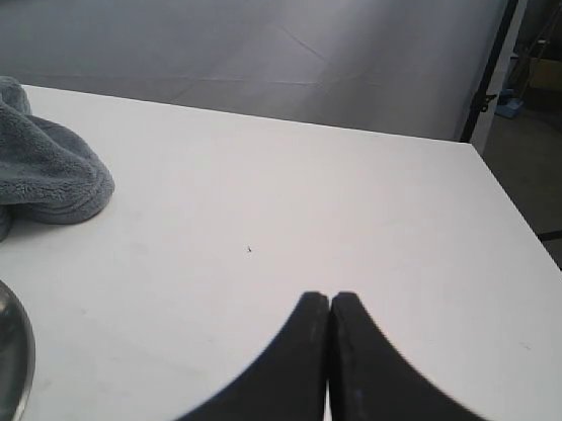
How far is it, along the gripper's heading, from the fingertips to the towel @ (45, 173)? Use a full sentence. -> The along-axis distance from the fingertips to the towel @ (45, 173) works out to 11.5 inches.
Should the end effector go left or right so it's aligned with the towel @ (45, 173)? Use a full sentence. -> To grasp the towel @ (45, 173), the jaws have to slide left.
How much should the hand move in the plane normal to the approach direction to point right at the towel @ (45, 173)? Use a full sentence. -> To line the gripper up with the towel @ (45, 173) in its own frame, it should move 8.7 inches left and 1.4 inches down.
